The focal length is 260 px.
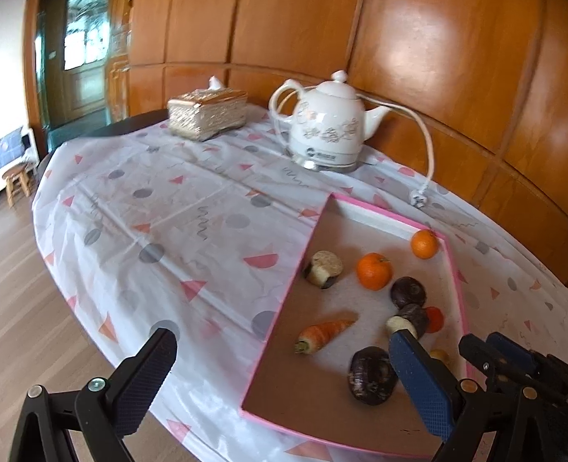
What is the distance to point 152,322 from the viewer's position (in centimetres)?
19.5

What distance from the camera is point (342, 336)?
21.1cm

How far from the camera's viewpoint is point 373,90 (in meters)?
0.491

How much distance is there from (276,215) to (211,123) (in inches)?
12.94

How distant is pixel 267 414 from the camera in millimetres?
149

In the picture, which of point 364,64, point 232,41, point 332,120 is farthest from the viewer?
point 232,41

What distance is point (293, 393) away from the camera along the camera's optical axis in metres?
0.165

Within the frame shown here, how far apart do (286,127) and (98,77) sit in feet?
13.215

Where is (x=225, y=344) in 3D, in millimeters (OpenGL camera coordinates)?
(-48, -93, -192)

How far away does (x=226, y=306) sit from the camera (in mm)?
221

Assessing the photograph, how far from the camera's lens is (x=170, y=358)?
0.092m

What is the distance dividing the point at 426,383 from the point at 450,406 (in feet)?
0.053

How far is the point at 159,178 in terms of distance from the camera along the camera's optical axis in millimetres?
386

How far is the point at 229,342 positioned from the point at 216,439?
0.275 ft

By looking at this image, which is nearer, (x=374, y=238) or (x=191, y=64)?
(x=374, y=238)

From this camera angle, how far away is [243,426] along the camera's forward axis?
0.144 meters

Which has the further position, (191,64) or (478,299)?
(191,64)

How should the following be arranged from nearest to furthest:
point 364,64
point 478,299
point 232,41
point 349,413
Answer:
1. point 349,413
2. point 478,299
3. point 364,64
4. point 232,41

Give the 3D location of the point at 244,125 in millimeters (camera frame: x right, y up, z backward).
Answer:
(-102, 281, -630)

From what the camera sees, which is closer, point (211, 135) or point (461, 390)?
point (461, 390)

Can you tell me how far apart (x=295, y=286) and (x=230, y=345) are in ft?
0.287

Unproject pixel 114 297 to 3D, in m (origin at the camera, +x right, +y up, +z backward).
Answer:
(-0.171, -0.063, -0.208)

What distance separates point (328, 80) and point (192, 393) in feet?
2.167
